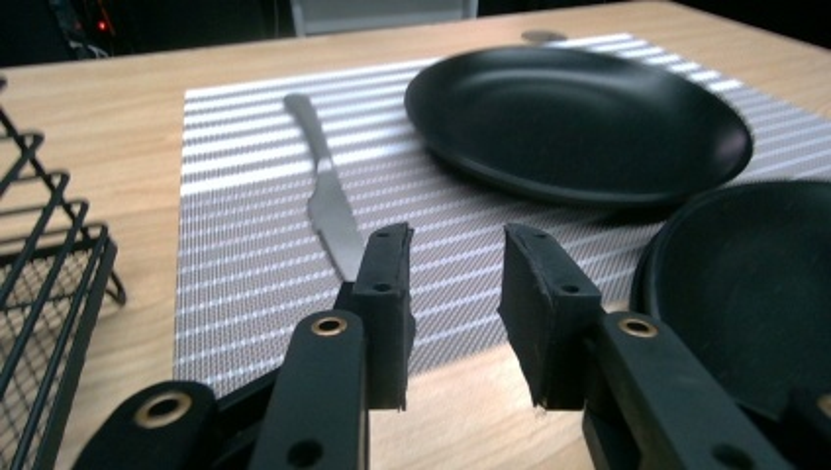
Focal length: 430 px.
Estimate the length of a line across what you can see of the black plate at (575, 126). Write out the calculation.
Real size ≈ 20.0 cm
Edge pixels: (406, 107), (751, 147)
Size in the image = √((751 - 406)² + (147 - 107)²) = 347 px
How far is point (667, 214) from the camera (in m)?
0.234
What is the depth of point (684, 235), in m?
0.171
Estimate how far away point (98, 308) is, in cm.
14.7
